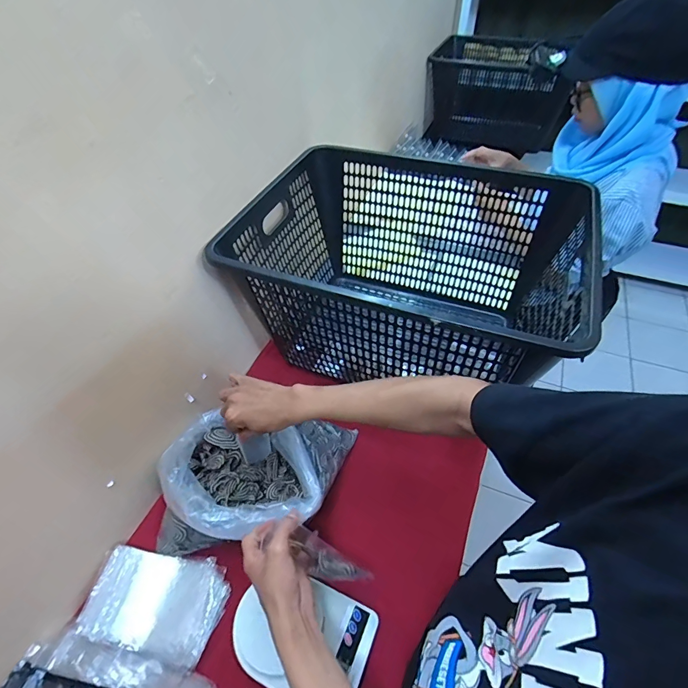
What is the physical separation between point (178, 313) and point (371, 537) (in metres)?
0.475

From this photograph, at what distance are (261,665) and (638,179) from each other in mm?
1066

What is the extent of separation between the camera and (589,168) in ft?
2.752

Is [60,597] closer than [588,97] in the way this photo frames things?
Yes

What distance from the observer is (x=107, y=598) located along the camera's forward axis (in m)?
0.538

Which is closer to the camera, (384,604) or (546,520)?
(546,520)

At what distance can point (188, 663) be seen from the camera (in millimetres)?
511

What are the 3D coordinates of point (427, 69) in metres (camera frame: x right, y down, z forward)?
(0.340, -1.116, 1.573)

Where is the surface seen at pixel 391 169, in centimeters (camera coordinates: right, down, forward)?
(9.8, -36.5, 80.9)

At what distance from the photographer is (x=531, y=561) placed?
0.309 metres

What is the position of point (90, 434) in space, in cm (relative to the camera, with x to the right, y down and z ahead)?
(-39.5, 14.0, 60.2)

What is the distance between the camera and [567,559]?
0.287 metres

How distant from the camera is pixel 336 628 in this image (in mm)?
524

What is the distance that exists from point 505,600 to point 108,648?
0.524 metres

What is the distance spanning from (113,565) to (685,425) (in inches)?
27.16

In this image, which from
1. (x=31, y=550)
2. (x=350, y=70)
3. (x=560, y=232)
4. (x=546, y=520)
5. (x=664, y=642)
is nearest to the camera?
(x=664, y=642)

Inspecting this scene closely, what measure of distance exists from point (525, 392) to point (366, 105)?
1.225 metres

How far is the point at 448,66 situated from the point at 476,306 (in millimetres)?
1267

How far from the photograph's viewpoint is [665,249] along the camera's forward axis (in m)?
2.121

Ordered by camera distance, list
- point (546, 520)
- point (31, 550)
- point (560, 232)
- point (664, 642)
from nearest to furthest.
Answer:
point (664, 642)
point (546, 520)
point (31, 550)
point (560, 232)

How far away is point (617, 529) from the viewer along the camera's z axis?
0.840 ft

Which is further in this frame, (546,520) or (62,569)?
(62,569)

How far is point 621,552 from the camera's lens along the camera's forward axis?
24.6 cm
